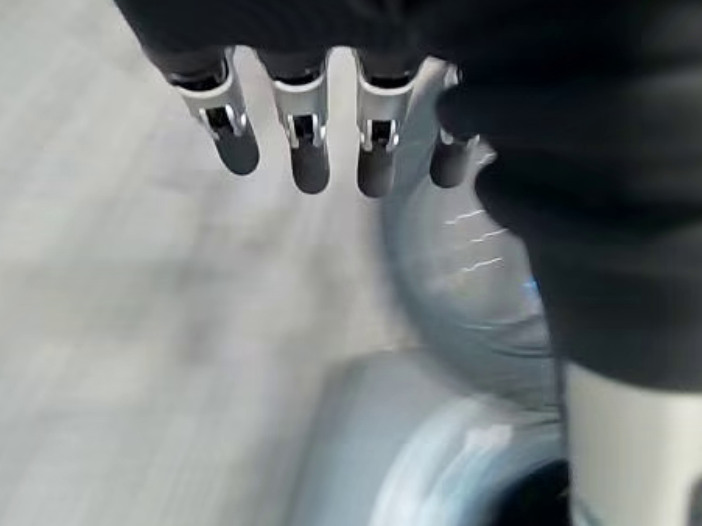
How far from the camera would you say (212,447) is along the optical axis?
0.655 m

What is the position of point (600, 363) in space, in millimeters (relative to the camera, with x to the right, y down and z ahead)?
(38, 15, 74)

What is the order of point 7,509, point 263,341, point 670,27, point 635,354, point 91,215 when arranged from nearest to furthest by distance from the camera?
point 670,27, point 635,354, point 7,509, point 91,215, point 263,341

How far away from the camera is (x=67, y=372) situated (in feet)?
1.844

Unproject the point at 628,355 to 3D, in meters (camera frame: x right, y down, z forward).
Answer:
(0.039, 0.013, 0.070)

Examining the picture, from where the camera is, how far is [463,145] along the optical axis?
137 mm

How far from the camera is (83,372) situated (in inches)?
22.54

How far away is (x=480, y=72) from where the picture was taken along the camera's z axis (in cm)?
6.3

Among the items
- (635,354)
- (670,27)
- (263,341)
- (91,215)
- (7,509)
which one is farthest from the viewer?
(263,341)

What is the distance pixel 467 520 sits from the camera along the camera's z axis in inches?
24.20

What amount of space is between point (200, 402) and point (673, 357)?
2.163ft

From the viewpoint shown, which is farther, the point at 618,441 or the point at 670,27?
the point at 618,441

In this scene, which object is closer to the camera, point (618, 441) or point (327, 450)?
point (618, 441)

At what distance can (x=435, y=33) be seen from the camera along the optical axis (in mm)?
62

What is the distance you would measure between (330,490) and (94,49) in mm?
718

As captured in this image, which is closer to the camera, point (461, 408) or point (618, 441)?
point (618, 441)

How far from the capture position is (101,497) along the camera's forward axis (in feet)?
1.852

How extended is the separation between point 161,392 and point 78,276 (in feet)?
0.574

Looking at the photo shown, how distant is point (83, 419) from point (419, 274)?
1.488 ft

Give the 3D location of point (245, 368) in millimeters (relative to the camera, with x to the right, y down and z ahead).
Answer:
(-151, 150, 705)

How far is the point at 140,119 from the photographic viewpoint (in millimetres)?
669

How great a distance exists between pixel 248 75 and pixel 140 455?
1.931 ft

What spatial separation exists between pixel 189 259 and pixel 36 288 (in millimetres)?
182
